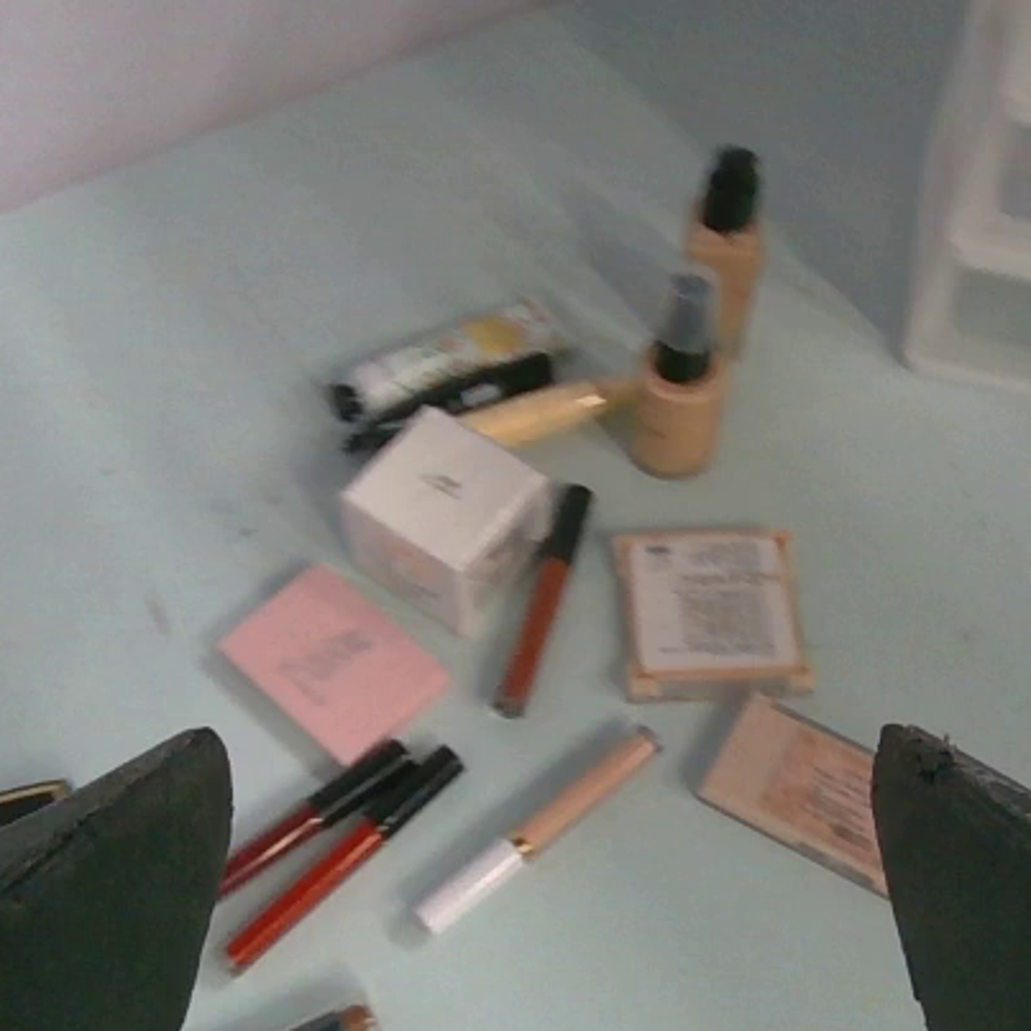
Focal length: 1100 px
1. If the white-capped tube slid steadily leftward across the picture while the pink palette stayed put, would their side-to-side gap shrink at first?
Yes
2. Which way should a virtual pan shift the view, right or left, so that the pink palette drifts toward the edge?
Right
